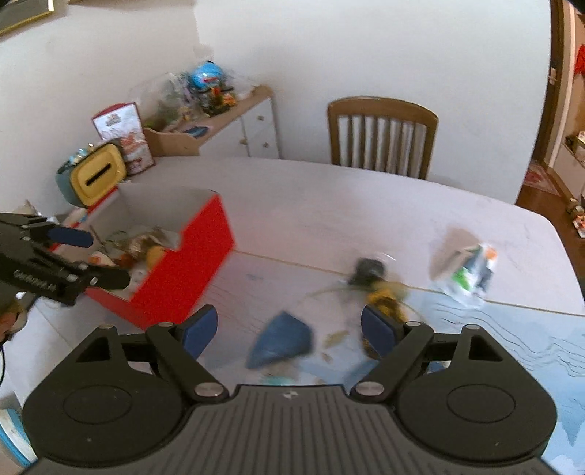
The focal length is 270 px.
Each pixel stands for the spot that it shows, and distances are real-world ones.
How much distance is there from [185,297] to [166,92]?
0.896m

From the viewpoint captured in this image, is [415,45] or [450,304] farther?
[415,45]

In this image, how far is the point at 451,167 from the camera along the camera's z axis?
105.2 cm

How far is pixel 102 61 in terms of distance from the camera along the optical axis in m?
0.604

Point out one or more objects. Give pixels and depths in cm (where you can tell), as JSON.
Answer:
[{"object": "yellow-and-black toy", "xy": [380, 296], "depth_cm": 31.5}, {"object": "sideboard", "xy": [219, 121], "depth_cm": 88.6}, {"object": "clear bag", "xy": [468, 270]}, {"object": "snack bag", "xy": [122, 135], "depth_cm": 64.6}, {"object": "red-sided cardboard box", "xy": [183, 270], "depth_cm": 34.1}, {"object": "yellow-topped tissue box", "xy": [97, 175], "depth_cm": 60.5}]

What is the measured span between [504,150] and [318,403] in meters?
1.341

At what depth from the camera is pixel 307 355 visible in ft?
1.016

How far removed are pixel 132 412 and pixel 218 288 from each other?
0.363 m

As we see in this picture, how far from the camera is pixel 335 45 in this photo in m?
0.873

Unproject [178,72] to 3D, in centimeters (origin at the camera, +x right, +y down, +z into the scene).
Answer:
(-47.0, -75.3, 95.0)

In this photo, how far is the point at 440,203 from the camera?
0.476 m

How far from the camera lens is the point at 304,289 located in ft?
1.249

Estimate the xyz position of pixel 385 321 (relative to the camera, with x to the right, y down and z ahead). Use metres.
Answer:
(0.038, 0.030, 0.101)

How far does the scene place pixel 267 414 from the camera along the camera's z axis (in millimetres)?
49

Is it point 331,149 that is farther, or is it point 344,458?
point 331,149

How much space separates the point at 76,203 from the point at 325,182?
665mm

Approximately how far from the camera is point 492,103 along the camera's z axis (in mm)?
772

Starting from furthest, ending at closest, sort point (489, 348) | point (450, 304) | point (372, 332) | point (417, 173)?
1. point (417, 173)
2. point (450, 304)
3. point (372, 332)
4. point (489, 348)
